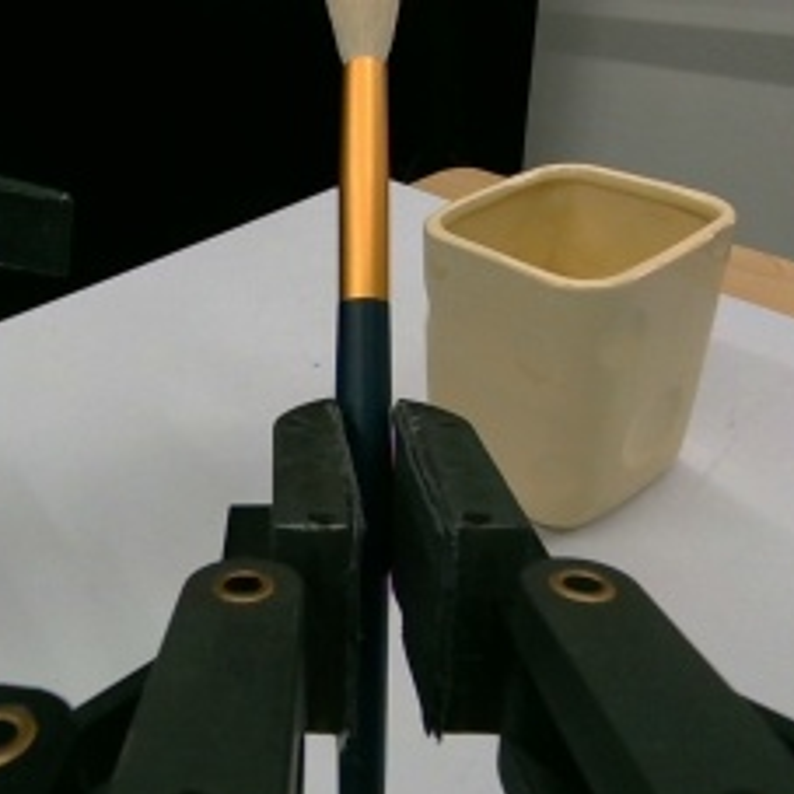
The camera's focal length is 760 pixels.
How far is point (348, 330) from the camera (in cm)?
8.9
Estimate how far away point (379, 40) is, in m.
0.092
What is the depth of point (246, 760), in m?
0.050
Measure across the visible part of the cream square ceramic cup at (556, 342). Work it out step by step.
Actual span ≈ 9.6 cm
Edge pixels: (432, 315), (699, 374)
Span in the image = √((699 − 432)² + (374 − 315)²) = 273 px
